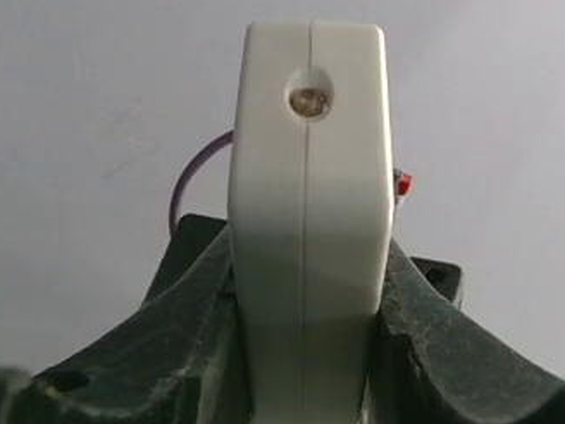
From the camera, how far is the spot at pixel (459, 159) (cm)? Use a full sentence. The spot at pixel (459, 159) sits 78.1 cm from the camera.
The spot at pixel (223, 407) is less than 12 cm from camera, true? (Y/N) Y
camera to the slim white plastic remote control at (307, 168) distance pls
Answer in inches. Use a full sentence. The range from the camera to the slim white plastic remote control at (307, 168) is 3.6 in.
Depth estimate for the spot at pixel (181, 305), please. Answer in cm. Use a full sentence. The range from the camera to the spot at pixel (181, 305) is 10.2 cm.
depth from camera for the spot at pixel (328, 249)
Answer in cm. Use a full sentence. The range from the camera to the spot at pixel (328, 249) is 9.4 cm.
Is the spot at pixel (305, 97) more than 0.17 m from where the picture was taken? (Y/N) N
